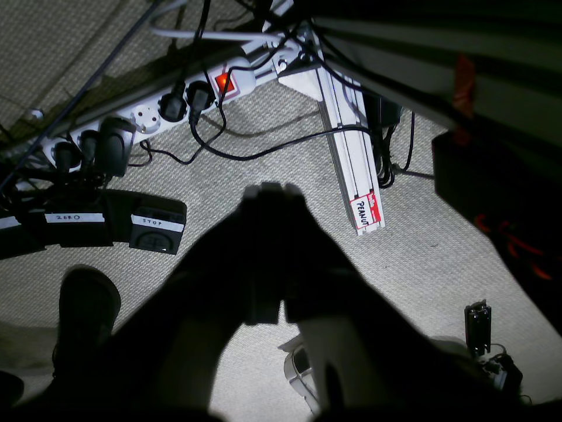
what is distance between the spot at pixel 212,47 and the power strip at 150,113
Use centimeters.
About 10.7 cm
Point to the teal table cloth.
I'd need a view that shows the teal table cloth, and this one doesn't.
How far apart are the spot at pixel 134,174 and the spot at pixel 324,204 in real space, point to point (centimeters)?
About 30.1 cm
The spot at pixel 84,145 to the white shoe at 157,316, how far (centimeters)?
I don't see the white shoe anywhere in the frame.
